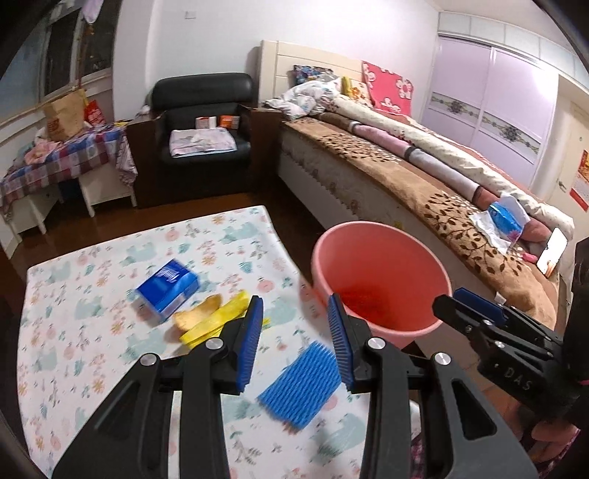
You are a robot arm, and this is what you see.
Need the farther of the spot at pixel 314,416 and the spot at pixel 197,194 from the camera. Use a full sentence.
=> Measured from the camera, the farther of the spot at pixel 314,416 and the spot at pixel 197,194 is the spot at pixel 197,194.
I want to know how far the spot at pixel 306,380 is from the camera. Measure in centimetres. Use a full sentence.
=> The camera sees the spot at pixel 306,380 at a depth of 19.8cm.
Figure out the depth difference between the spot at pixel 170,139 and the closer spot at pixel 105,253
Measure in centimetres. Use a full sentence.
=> The additional distance from the camera to the spot at pixel 170,139, beyond the spot at pixel 105,253, is 81.6cm.
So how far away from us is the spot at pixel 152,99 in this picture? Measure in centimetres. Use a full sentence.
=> From where the picture was taken, the spot at pixel 152,99 is about 113.8cm away.
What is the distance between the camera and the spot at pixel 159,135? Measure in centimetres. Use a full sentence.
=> From where the picture was taken, the spot at pixel 159,135 is about 100.7cm away.
